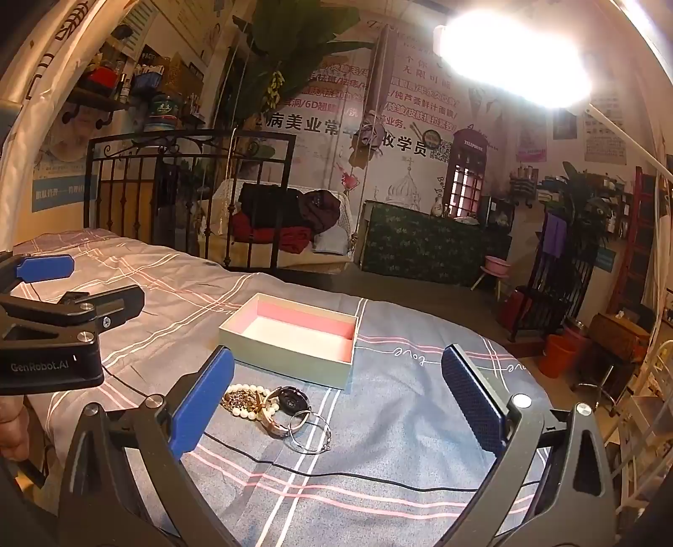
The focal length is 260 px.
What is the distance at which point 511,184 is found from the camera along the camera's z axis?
2750 mm

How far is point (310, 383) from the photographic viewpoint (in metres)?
0.351

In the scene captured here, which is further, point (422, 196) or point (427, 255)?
point (422, 196)

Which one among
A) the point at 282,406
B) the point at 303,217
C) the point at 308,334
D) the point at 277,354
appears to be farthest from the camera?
the point at 303,217

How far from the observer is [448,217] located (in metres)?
3.003

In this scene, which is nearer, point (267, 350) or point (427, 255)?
point (267, 350)

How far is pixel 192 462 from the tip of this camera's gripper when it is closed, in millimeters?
202

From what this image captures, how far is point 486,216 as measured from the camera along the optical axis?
281.2cm

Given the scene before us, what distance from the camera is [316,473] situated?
0.639 feet

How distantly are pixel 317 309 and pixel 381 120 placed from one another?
2.660 meters

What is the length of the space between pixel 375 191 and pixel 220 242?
85.30 inches

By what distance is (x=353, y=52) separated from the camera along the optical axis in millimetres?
2329

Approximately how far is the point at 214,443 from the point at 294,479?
0.089 metres

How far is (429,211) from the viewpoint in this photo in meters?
3.063

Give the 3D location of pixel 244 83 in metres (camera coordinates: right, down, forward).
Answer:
(-0.795, -1.632, 1.715)

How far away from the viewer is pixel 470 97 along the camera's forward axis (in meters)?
2.615

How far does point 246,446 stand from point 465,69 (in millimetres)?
4238

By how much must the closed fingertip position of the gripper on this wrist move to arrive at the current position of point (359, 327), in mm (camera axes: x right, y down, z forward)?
(49, 82, 409)

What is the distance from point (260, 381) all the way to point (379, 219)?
2.462m

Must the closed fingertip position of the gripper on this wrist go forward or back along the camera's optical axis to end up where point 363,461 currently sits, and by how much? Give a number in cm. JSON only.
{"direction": "forward", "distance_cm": 7.9}

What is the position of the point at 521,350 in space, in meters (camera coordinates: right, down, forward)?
(1.425, 0.607, 1.543)

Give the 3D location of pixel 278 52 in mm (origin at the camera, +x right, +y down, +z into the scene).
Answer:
(-522, -1991, 1686)

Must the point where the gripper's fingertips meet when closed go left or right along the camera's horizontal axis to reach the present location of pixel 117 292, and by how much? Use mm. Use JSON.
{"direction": "left", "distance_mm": 113}

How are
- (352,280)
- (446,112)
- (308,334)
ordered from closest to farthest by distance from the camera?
(308,334) → (352,280) → (446,112)

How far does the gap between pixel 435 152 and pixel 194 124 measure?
110.66 inches

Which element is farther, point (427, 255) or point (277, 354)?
point (427, 255)

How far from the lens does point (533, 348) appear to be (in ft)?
5.086
